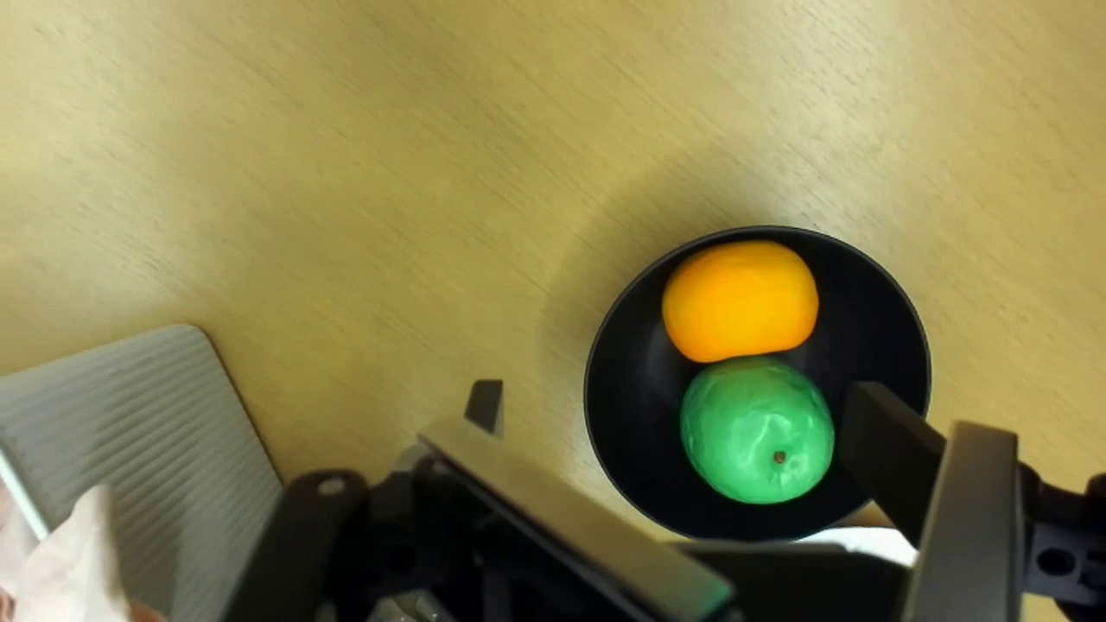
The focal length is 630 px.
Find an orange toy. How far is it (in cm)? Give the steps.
Location: (739, 299)
Opposite edges: (662, 312), (816, 287)
Apparent size = √((816 − 662)² + (312 − 287)²) = 156 px
True size ≈ 7.7 cm
Distance from the camera = focal length × true size / apparent size = 630 × 7.7 / 156 = 31.1 cm
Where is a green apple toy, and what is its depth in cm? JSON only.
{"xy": [755, 432], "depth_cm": 31.7}
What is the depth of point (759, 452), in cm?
31.6
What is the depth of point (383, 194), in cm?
37.3
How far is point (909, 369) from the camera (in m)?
0.315
